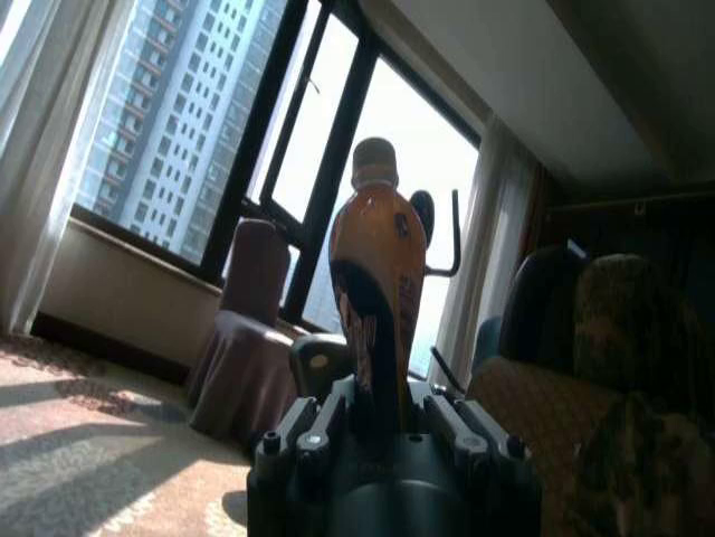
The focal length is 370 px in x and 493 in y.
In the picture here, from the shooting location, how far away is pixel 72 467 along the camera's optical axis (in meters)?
1.07

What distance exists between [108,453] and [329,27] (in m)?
2.51

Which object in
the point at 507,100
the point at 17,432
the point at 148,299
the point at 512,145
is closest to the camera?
the point at 17,432

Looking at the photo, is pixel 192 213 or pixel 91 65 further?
pixel 192 213

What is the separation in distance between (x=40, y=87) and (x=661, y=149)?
153.28 inches

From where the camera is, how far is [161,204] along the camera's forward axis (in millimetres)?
2284

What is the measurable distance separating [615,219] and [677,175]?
574 mm

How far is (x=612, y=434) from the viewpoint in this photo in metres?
0.63

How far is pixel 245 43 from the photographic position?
8.129ft

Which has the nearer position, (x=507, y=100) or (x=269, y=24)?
(x=269, y=24)

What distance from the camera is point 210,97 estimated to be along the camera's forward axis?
7.852 feet

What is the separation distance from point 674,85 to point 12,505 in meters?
3.50

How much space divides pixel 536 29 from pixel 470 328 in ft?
5.59

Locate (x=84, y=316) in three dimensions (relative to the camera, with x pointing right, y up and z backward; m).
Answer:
(-1.509, -0.173, -1.953)

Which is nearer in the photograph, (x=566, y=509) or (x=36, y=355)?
(x=566, y=509)

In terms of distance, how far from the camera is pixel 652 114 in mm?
2580

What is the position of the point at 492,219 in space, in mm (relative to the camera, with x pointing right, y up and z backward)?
(1139, 352, -3183)

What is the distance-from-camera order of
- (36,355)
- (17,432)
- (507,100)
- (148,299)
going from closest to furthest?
(17,432), (36,355), (148,299), (507,100)

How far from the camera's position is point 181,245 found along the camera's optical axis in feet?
7.69

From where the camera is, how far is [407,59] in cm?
302.7

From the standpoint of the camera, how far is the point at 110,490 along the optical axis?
1.04 meters

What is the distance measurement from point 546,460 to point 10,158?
2.35m

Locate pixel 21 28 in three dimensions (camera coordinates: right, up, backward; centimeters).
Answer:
(-164.6, 88.6, -175.2)
